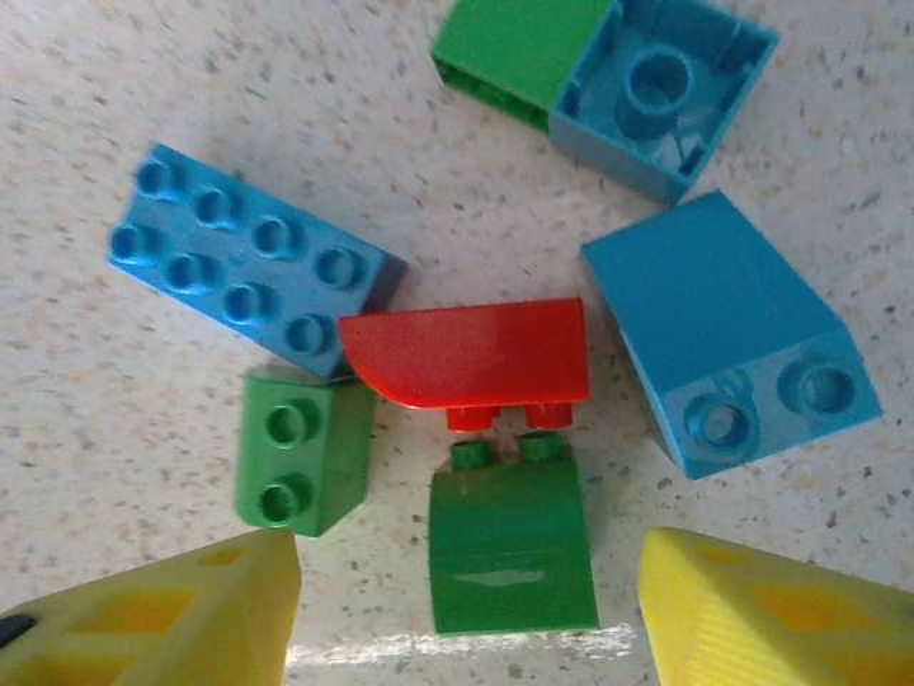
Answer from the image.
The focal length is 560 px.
Which way would a fan aimed from the red brick seen at (471, 355) at the small green brick seen at (300, 455) push the air, right or left as seen by the camera?
Answer:
left
If each object's y is its pixel distance from the top edge of the image, which is farther from zero, the green wedge or the red brick seen at (471, 355)?
Answer:
the green wedge
Using pixel coordinates with the origin at the top-left corner, does the small green brick seen at (300, 455) have a larger x value than the red brick seen at (471, 355)?
Answer:
no
Sweeping your gaze up the frame from its lower edge, which would you notice first, the green wedge or the red brick seen at (471, 355)?
Answer:
the green wedge
